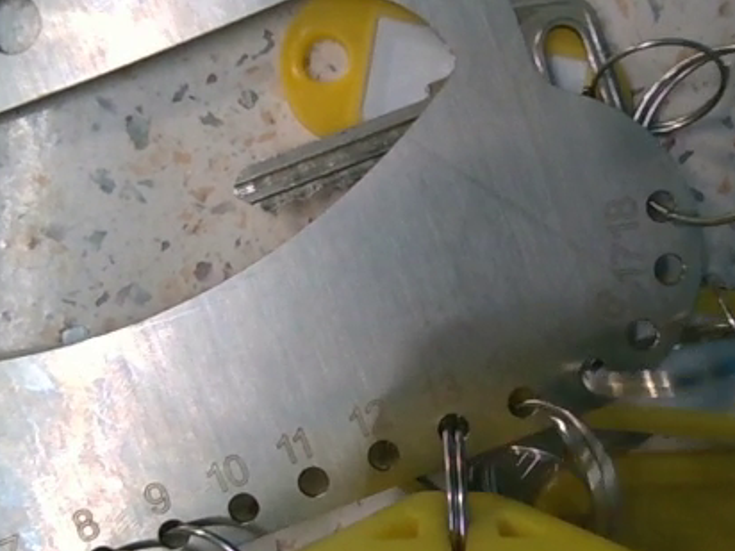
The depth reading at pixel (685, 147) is ninety-six millimetres.
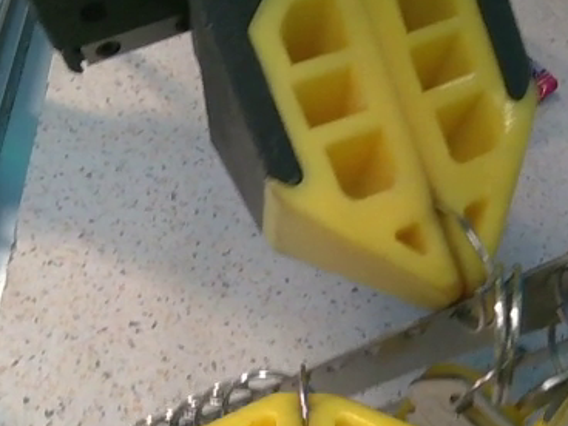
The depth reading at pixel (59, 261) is three hundred thirty-one millimetres.
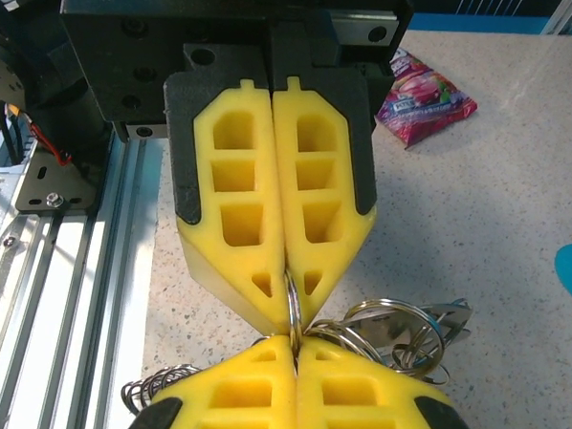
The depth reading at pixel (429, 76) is four hundred seventy-two millimetres.
